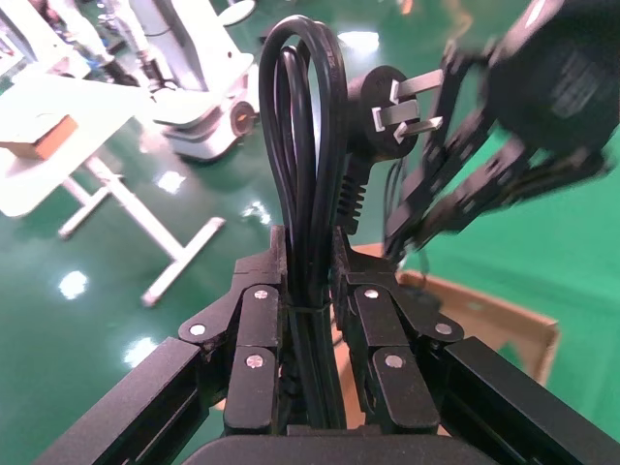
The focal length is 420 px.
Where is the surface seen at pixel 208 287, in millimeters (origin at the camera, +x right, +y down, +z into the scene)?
(-374, 201, 1528)

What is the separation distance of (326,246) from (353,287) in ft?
0.096

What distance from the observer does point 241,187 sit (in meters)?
1.824

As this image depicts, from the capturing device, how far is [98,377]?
1383 millimetres

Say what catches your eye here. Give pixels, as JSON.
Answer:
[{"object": "cord", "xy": [303, 146]}]

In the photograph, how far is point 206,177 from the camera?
193.3 centimetres

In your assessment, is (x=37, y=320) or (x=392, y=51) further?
(x=392, y=51)

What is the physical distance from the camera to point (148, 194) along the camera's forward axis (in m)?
1.973

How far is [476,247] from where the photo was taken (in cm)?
57.0

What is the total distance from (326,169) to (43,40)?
3173 mm

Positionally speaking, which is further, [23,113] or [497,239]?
[23,113]

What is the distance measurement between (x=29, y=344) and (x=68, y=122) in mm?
1026

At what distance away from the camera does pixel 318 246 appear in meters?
0.152

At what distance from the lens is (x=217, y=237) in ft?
5.486

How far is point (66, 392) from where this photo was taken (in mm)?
1373

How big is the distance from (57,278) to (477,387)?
1.979 m

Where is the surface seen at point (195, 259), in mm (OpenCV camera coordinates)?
(-452, 104, 1625)

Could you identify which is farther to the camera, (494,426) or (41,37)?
(41,37)
